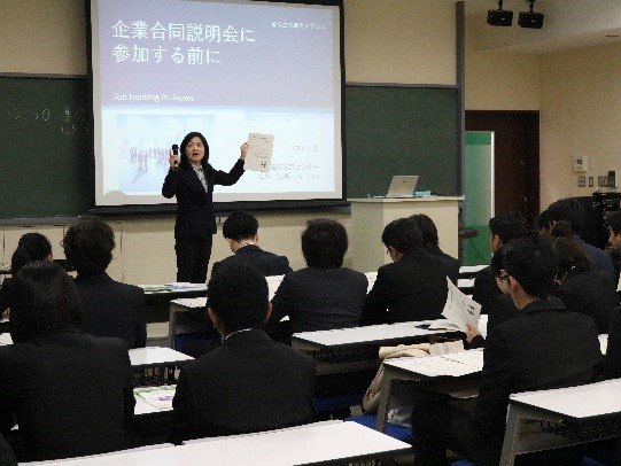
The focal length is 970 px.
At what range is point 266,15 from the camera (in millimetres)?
8508

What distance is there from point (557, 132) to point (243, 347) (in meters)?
9.48

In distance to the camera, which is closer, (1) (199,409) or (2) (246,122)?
(1) (199,409)

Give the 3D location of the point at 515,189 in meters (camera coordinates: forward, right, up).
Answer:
(11.78, 2.51, 0.53)

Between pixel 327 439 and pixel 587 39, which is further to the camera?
pixel 587 39

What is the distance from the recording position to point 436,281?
471cm

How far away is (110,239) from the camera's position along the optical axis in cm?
379

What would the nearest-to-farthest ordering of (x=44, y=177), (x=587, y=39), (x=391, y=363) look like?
1. (x=391, y=363)
2. (x=44, y=177)
3. (x=587, y=39)

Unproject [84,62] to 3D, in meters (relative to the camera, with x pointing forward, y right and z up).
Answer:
(7.90, -1.85, 1.40)

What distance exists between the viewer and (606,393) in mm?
2914

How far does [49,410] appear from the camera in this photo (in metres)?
2.58

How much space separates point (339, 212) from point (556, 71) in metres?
3.87

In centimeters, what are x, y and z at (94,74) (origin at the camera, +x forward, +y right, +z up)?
(777, -174, 128)

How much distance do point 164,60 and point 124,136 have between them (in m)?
0.72

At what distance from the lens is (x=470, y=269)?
22.7ft

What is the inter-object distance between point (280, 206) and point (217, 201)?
2.06ft

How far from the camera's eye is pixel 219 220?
8.44m

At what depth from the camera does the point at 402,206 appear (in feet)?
27.8

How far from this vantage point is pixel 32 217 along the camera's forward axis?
7.78 m

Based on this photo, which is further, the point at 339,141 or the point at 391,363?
the point at 339,141

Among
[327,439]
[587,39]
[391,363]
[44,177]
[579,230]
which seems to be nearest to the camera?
[327,439]

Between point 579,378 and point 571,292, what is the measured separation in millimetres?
1157

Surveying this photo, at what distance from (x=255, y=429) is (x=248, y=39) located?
20.4 feet
